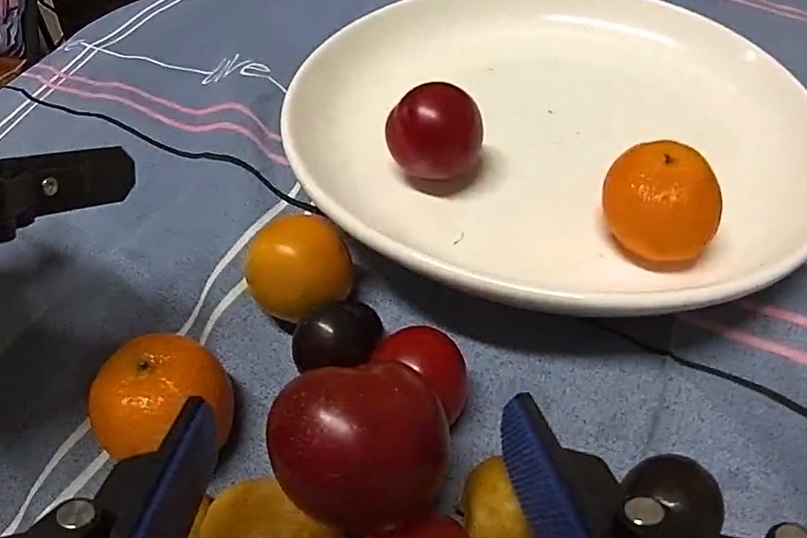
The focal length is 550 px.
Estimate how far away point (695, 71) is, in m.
0.243
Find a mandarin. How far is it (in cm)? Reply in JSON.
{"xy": [663, 203], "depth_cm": 15.6}
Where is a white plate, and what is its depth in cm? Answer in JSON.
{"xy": [548, 43], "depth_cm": 28.5}
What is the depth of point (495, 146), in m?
0.233
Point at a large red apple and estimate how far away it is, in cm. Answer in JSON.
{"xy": [359, 450], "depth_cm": 10.7}
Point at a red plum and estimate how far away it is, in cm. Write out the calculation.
Pixel: (434, 129)
Endpoints: (385, 131), (483, 131)
Span in the image = 483 - 385 = 98 px
True span ≈ 3.8 cm
Depth = focal length * true span / span in the image = 550 * 3.8 / 98 = 21.3 cm
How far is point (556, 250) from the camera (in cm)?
18.5
